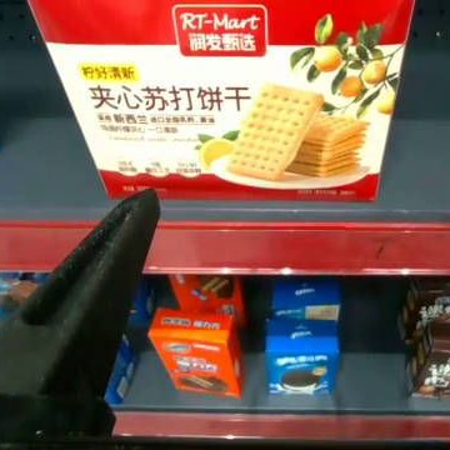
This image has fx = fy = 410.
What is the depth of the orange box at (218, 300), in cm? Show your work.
Real size ≈ 10.2 cm
Edges: (178, 300), (241, 300)
Size in the image = 241 − 178 = 63 px
Distance = focal length × real size / size in the image = 410 × 10.2 / 63 = 66.4 cm
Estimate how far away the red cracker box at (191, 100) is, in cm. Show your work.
Real size ≈ 22.5 cm
Edges: (70, 100), (394, 100)
Size in the image = 394 − 70 = 324 px
Distance = focal length × real size / size in the image = 410 × 22.5 / 324 = 28.5 cm
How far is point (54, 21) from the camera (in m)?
0.252
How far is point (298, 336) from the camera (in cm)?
56.9
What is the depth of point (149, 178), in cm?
32.9
